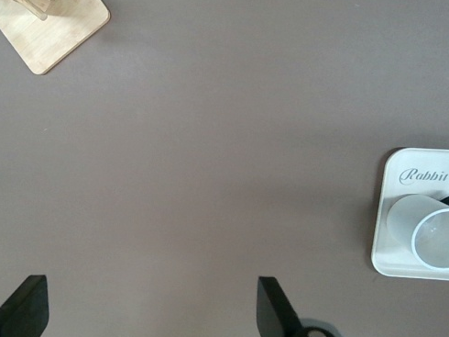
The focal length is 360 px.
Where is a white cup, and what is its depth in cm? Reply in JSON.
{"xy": [443, 241], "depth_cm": 56.3}
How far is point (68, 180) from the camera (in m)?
0.625
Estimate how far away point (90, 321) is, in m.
0.676
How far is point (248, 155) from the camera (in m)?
0.590
